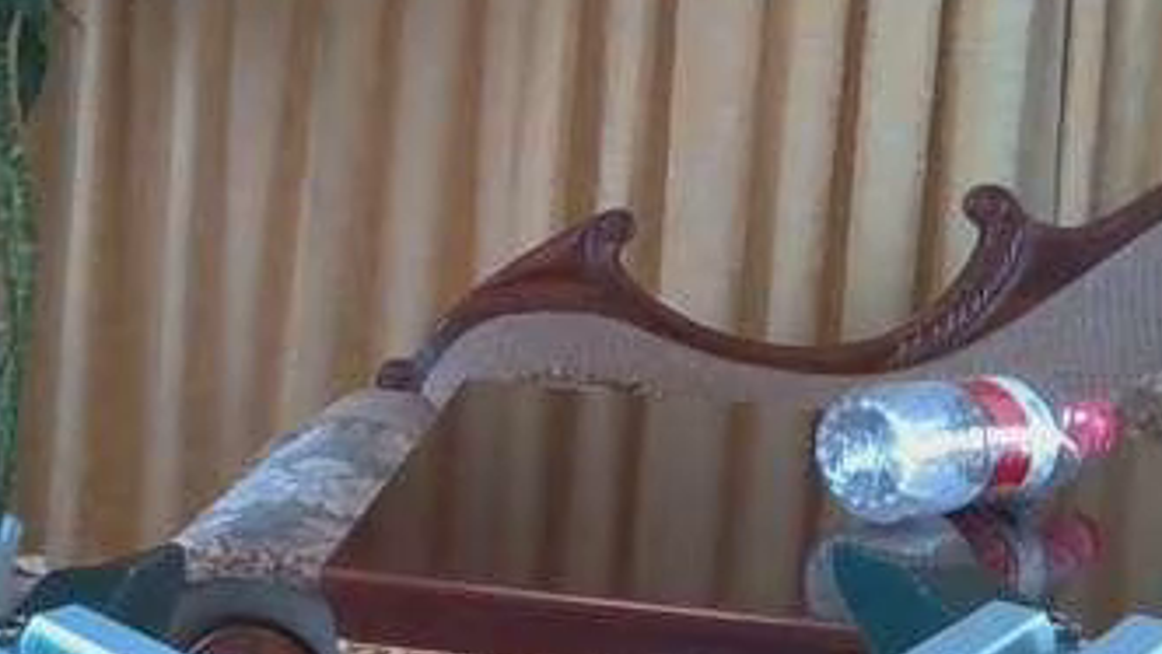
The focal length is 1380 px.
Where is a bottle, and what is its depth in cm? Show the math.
Location: (915, 445)
Opposite edges: (958, 381), (975, 503)
Size in the image = √((975 − 958)² + (503 − 381)²) = 123 px
Physical size ≈ 5.7 cm
Depth = focal length × physical size / size in the image = 1380 × 5.7 / 123 = 64.0 cm
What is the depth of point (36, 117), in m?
2.679
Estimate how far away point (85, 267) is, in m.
2.679
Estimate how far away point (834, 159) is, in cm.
255.5
